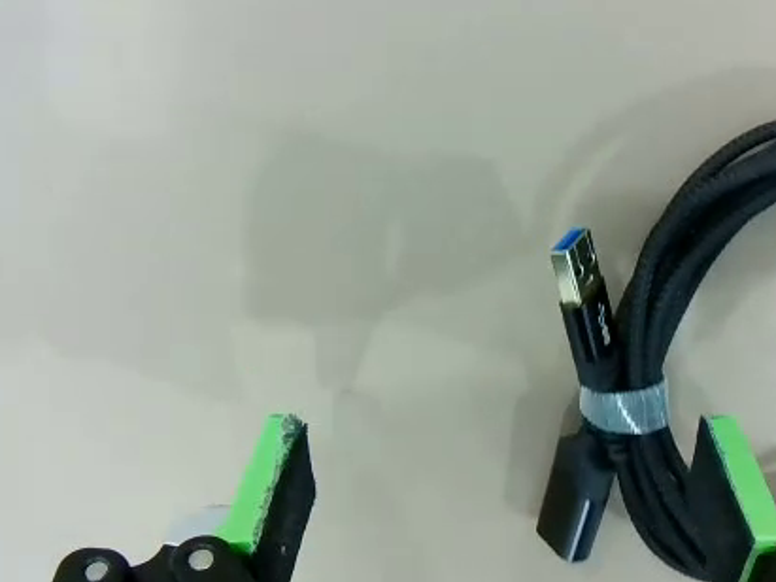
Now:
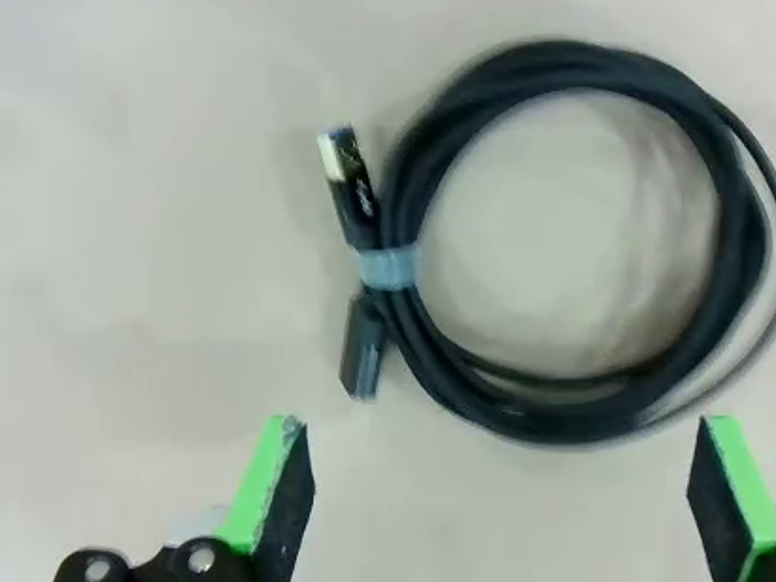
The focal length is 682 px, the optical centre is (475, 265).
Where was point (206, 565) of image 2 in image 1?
on the gripper
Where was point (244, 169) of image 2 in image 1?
out of view
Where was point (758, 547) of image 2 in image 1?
on the gripper
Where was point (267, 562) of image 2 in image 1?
on the gripper
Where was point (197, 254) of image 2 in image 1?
out of view
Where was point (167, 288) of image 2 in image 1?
out of view
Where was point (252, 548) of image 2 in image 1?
on the gripper
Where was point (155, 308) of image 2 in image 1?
out of view
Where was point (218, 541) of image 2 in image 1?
on the gripper
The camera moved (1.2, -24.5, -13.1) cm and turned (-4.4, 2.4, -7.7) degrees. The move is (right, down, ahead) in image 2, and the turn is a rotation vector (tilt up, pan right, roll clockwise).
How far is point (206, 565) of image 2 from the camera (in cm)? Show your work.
In image 1: it moves with the camera, so can't triangulate
Depth: about 8.9 cm
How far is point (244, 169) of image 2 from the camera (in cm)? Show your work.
In image 1: out of view, so can't triangulate
Depth: about 20.8 cm
